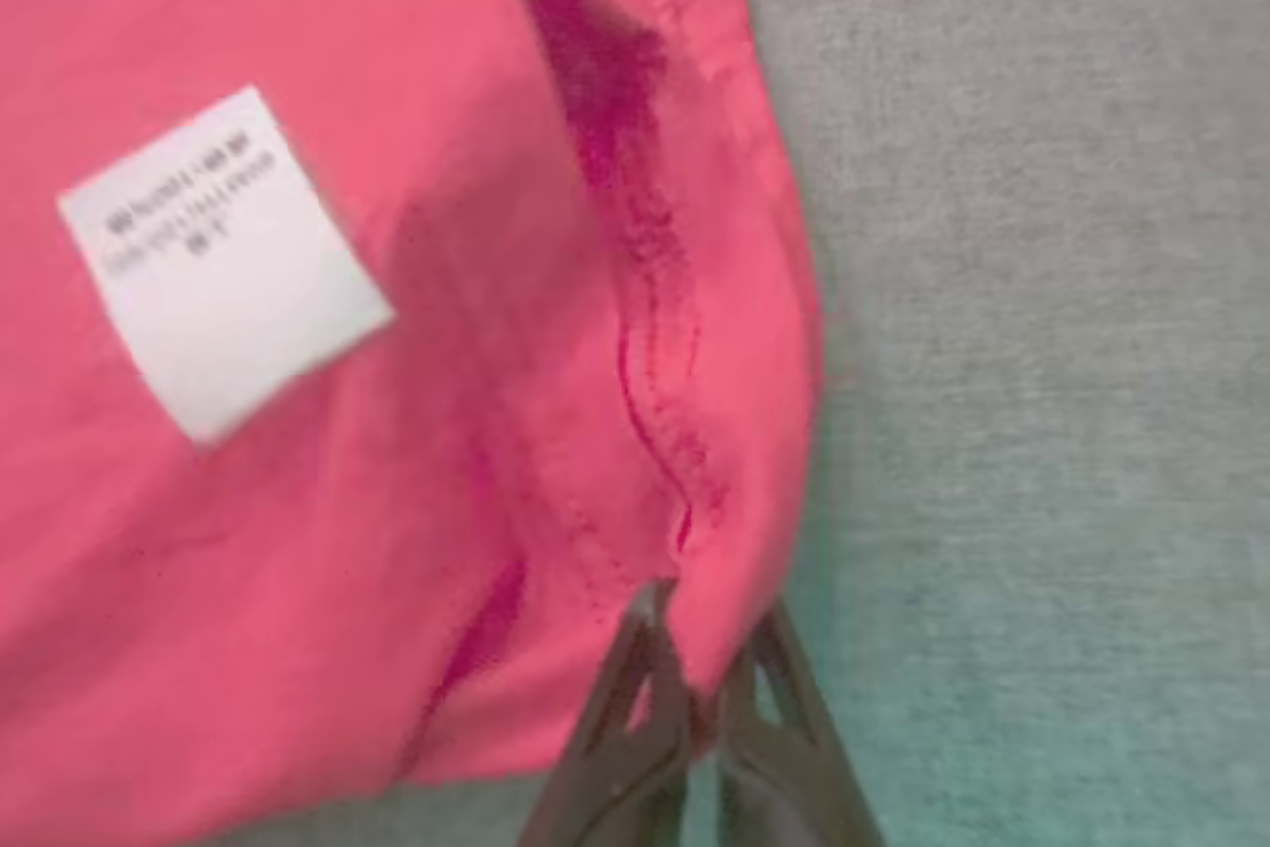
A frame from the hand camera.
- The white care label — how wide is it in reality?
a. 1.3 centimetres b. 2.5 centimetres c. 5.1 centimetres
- b.
